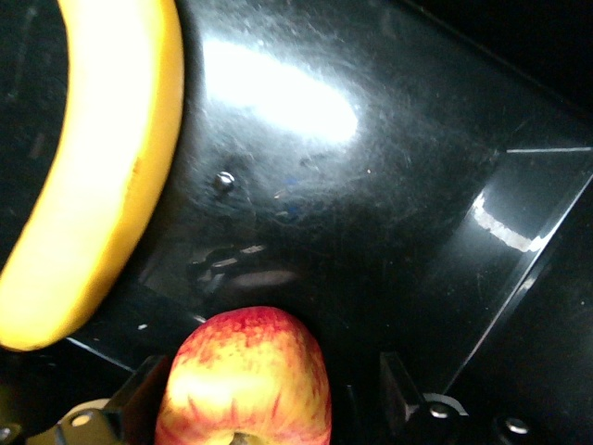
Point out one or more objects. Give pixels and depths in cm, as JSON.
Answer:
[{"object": "red-yellow apple", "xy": [246, 380], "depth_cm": 12.2}, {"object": "banana", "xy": [102, 185], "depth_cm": 13.1}, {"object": "tray floor", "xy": [371, 185], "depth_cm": 16.9}]

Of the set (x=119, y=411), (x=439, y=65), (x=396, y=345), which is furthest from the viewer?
(x=396, y=345)

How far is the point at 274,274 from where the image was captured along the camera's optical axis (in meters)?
0.176

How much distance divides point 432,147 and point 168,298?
0.481ft

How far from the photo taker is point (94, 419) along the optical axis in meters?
0.103

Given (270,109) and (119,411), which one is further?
(270,109)

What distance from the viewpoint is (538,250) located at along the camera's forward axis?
0.173m

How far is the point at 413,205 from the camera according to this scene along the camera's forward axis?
170mm

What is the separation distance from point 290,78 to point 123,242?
0.330 ft

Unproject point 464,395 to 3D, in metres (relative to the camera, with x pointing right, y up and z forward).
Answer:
(0.083, -0.084, 0.178)

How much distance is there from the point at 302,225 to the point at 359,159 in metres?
0.041

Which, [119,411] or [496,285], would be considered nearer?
[119,411]

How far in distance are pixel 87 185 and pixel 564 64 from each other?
7.46 inches

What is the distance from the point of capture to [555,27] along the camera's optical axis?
12.6cm

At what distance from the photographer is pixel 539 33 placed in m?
0.133

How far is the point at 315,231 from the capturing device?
0.173 meters

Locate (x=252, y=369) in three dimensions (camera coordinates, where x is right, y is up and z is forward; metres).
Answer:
(-0.016, -0.050, 0.125)

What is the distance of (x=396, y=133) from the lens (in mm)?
165
